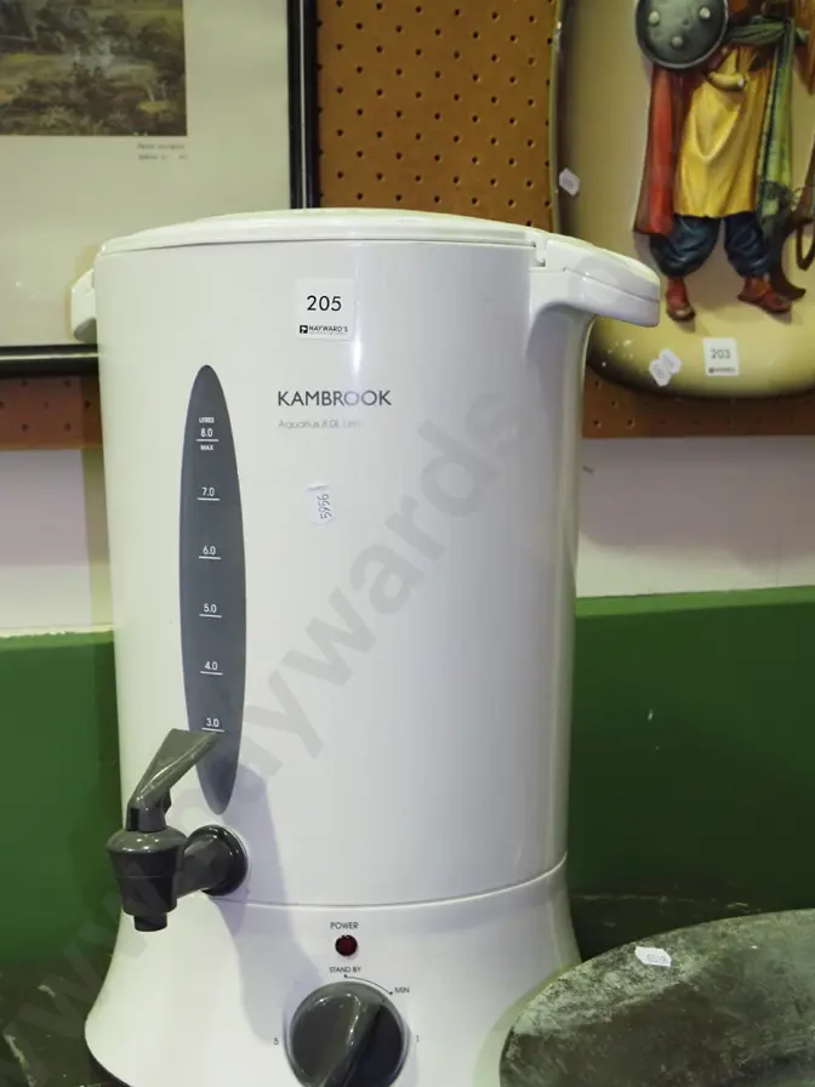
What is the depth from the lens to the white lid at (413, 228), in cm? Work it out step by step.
Opposite edges: (107, 243), (659, 297)
Physical size across the line of sight ≈ 27.7 cm
Size in the image = sqrt((659 - 107)^2 + (297 - 243)^2) = 555 px
Focal length ≈ 1650 px
Depth = focal length * physical size / size in the image = 1650 * 27.7 / 555 = 82.4 cm
